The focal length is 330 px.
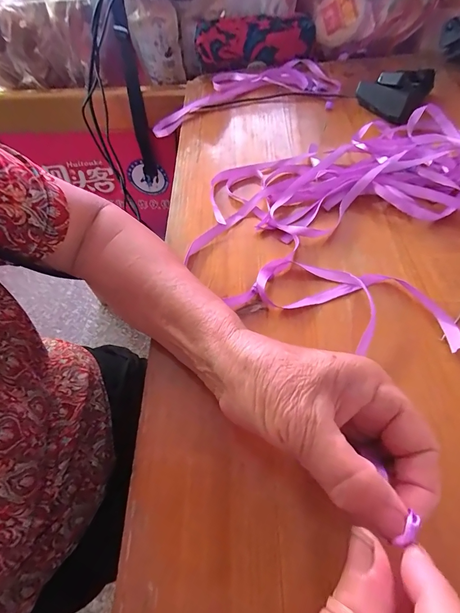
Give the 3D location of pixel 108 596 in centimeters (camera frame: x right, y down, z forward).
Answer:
(-28.6, 68.3, 77.6)

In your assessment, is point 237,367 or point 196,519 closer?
point 237,367

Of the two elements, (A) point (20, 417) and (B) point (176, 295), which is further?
(A) point (20, 417)

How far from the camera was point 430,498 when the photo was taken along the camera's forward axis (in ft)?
0.476

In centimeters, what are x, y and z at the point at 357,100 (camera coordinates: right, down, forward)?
(17.1, -27.8, 44.4)

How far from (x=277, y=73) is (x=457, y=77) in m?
0.286

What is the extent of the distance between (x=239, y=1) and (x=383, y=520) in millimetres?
679

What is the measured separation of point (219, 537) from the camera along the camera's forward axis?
0.203 meters

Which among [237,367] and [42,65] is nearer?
[237,367]

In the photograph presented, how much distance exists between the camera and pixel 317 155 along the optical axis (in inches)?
14.81

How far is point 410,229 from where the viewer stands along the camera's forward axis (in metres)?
0.329

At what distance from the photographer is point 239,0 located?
0.513 metres

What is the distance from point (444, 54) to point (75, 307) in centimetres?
119.8

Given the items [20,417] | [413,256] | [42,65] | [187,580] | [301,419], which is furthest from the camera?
[42,65]

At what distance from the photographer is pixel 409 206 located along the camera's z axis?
12.35 inches

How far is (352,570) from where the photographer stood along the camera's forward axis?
123 millimetres

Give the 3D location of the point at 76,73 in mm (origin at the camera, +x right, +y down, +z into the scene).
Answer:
(-280, -427, 603)

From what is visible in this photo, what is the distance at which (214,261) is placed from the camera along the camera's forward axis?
325 millimetres

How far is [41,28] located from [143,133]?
0.774 feet

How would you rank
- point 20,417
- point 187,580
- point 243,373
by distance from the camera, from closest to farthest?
1. point 243,373
2. point 187,580
3. point 20,417

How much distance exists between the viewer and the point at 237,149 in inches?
16.41

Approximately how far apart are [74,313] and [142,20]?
0.924 meters

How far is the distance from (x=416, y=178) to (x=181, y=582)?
1.274 ft
